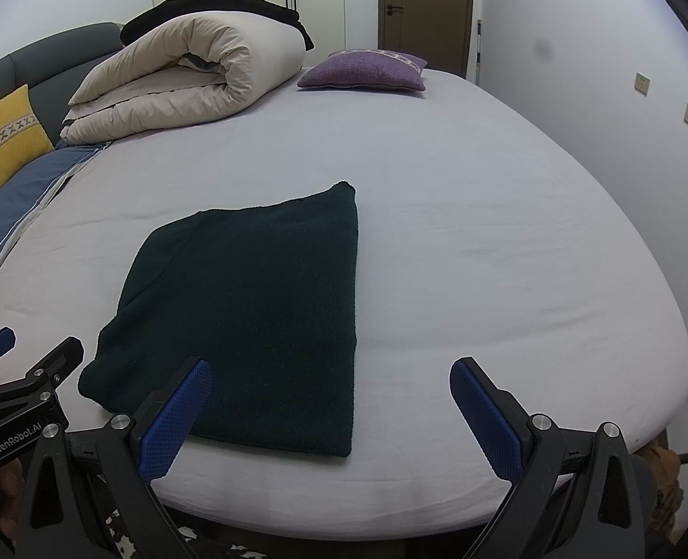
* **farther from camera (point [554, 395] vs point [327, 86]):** point [327, 86]
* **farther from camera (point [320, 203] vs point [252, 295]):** point [320, 203]
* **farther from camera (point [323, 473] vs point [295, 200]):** point [295, 200]
